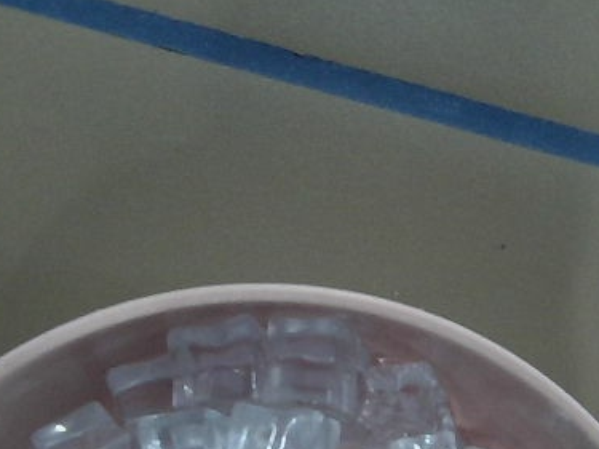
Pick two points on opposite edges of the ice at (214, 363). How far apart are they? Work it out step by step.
True size ≈ 2.1 cm
Edge pixels: (178, 367), (256, 360)
Apparent size = sqrt((256 - 178)^2 + (367 - 360)^2) = 78 px
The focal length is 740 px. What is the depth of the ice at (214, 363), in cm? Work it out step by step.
Distance from the camera = focal length * true size / apparent size = 740 * 2.1 / 78 = 19.9 cm
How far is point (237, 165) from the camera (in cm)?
24.2
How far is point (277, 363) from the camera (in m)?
0.19
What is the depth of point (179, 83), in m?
0.24
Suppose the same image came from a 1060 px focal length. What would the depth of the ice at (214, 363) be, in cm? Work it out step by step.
Distance from the camera = focal length * true size / apparent size = 1060 * 2.1 / 78 = 28.5 cm
